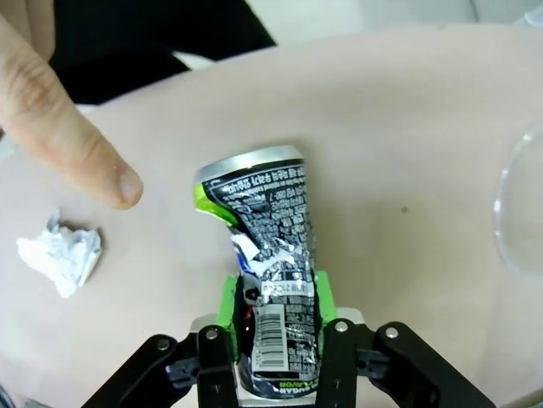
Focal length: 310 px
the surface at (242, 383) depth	12 centimeters
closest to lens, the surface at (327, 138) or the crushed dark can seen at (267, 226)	The crushed dark can seen at (267, 226)
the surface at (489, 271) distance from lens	15 centimeters
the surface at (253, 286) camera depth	13 centimeters
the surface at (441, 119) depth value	14 centimeters
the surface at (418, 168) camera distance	15 centimeters
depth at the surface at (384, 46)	14 centimeters
